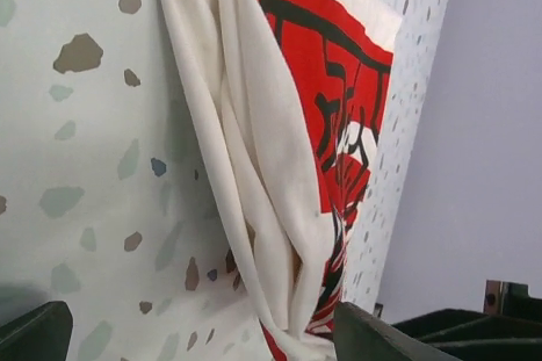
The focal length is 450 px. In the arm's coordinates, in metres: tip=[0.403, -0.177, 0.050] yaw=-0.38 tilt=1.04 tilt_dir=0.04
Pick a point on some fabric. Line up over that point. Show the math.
Fabric: pixel (265, 44)
Going straight down, the gripper lands at: (100, 269)
Offset right in the picture ≈ 0.053 m
Offset up in the picture ≈ 0.076 m
Picture right, in the arm's axes = (cos(yaw), sin(yaw)) = (cos(-0.38), sin(-0.38)) = (0.929, -0.371)
Picture up, in the arm's axes = (-sin(yaw), cos(yaw)) = (0.371, 0.929)
Move = offset right × picture right + offset up × picture up = 0.053 × (0.929, -0.371) + 0.076 × (0.371, 0.929) = (0.077, 0.051) m
Goal = tip + move = (0.403, -0.177) + (0.077, 0.051) = (0.480, -0.126) m
Length of the move = √(0.077² + 0.051²) = 0.092 m
Lined up before the move (within 0.02 m)? 0.092 ≥ 0.02, so no
